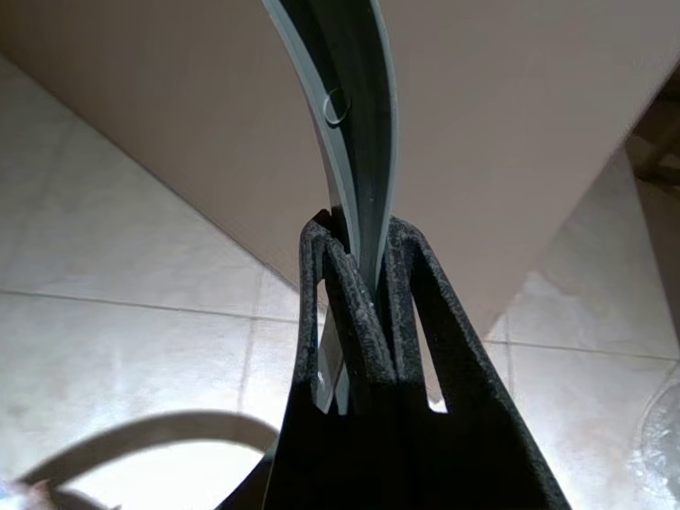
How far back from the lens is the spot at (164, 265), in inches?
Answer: 28.6in
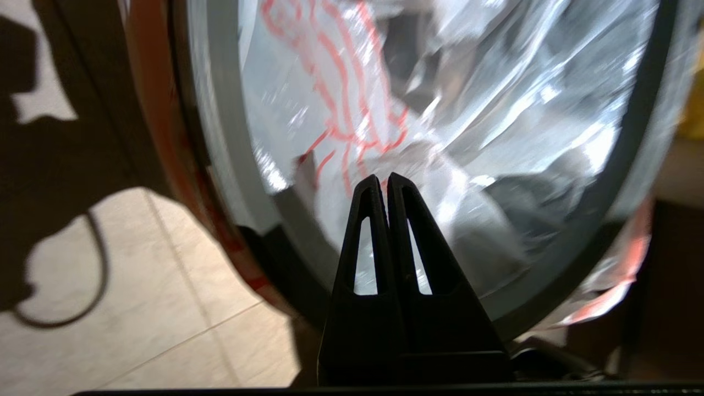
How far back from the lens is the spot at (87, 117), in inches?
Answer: 12.3in
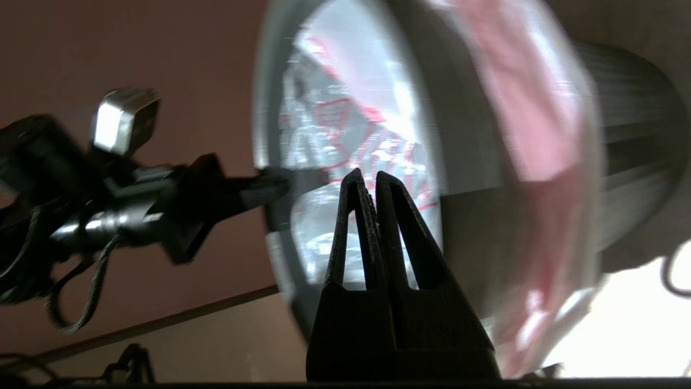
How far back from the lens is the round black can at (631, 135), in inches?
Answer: 8.8in
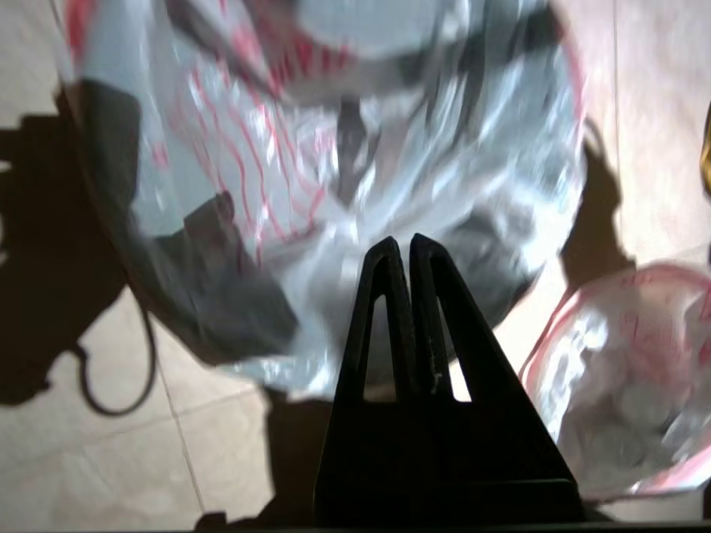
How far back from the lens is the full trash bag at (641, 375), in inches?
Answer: 23.6in
